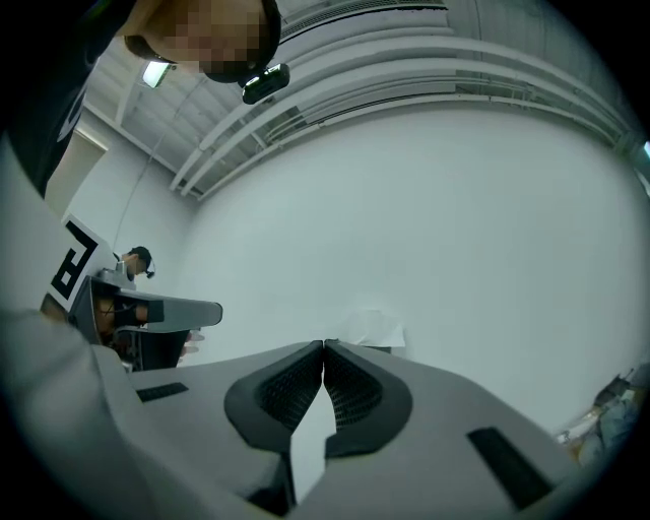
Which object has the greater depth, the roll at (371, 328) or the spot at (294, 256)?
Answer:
the spot at (294, 256)
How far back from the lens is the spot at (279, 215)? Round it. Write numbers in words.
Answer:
eighty-seven centimetres
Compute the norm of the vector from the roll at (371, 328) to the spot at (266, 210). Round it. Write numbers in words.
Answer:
ninety-one centimetres
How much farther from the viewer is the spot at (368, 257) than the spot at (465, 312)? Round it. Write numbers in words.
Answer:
twenty centimetres
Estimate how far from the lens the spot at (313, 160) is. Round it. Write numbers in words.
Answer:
ninety-six centimetres
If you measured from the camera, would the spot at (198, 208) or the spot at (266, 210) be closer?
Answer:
the spot at (266, 210)
